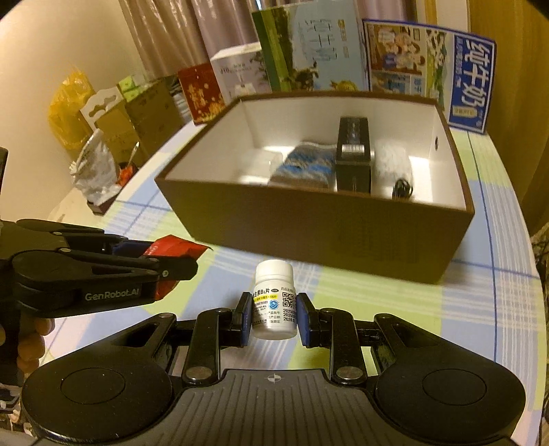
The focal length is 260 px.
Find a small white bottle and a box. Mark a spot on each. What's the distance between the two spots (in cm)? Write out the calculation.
Small white bottle: at (273, 321), depth ≈ 11.8 cm
Box: at (410, 239), depth ≈ 21.1 cm
Offset in the image plane ≈ 13.1 cm
Depth offset = 21.1 − 11.8 = 9.3 cm
Straight-line distance = √(offset in the image plane² + depth offset²) = √(13.1² + 9.3²) = 16.1 cm
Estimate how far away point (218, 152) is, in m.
0.393
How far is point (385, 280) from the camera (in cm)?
27.2
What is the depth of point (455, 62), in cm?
31.8
